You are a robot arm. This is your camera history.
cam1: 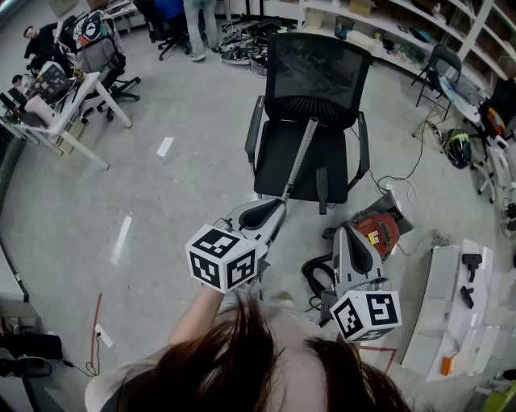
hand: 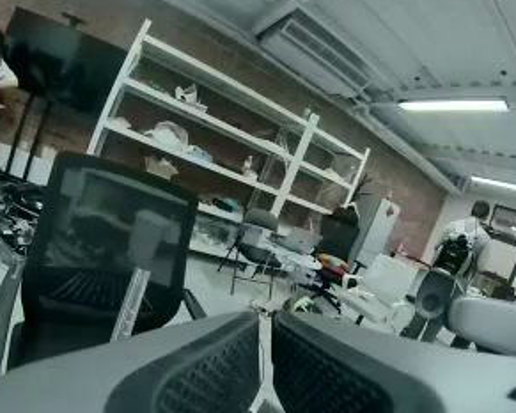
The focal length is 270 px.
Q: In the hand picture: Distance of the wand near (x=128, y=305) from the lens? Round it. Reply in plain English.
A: The wand near (x=128, y=305) sits about 47 cm away.
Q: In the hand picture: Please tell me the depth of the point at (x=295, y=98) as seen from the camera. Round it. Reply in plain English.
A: Its depth is about 364 cm.
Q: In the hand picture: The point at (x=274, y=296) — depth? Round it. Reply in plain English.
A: Its depth is about 286 cm.
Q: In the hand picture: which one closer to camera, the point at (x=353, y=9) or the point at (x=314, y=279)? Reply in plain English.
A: The point at (x=353, y=9) is closer.
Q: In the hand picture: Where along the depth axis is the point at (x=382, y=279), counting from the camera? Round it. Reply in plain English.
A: 268 cm from the camera.
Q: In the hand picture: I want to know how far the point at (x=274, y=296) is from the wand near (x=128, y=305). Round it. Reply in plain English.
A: Estimated: 255 cm.
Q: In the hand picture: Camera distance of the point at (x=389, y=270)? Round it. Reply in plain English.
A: Roughly 269 cm.
